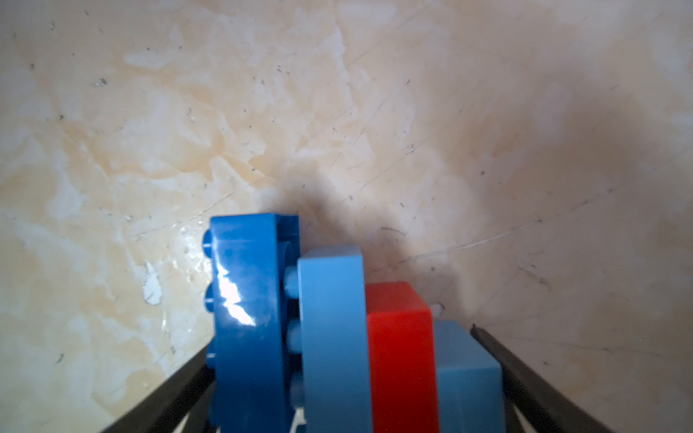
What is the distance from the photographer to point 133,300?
10.1cm

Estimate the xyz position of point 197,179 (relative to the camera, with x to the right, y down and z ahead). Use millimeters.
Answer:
(-64, -13, 102)

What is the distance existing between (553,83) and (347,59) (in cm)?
8.9

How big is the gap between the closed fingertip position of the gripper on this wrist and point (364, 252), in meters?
0.04

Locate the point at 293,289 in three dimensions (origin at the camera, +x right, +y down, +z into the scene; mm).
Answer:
(-16, 21, 71)

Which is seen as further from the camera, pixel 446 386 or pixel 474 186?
pixel 474 186

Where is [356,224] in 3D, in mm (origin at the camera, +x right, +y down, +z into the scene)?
(3, 4, 102)

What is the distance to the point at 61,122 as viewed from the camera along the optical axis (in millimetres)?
103

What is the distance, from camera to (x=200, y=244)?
102mm

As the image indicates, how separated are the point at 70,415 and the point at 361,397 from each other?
125mm

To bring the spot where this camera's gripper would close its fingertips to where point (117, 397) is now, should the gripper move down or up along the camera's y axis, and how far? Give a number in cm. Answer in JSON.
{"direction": "down", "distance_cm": 2.0}

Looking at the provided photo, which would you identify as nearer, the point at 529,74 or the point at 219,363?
the point at 219,363

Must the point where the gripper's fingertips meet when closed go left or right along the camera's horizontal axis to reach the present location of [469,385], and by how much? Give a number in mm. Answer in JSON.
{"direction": "right", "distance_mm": 34}

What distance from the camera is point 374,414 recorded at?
6.8cm

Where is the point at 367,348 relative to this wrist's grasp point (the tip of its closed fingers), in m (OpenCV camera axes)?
(0.005, -0.015, -0.026)

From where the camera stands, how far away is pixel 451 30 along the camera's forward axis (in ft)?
0.34

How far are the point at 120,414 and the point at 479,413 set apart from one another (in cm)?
13.7

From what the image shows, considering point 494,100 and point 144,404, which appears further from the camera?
point 494,100

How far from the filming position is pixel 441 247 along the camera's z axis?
0.10 m

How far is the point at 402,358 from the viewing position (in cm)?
6.9

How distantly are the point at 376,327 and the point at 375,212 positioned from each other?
0.148 ft

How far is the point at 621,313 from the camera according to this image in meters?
0.10

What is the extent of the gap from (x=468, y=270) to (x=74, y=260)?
16.5 centimetres

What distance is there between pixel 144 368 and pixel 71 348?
0.03m

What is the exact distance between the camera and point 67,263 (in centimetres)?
10.1
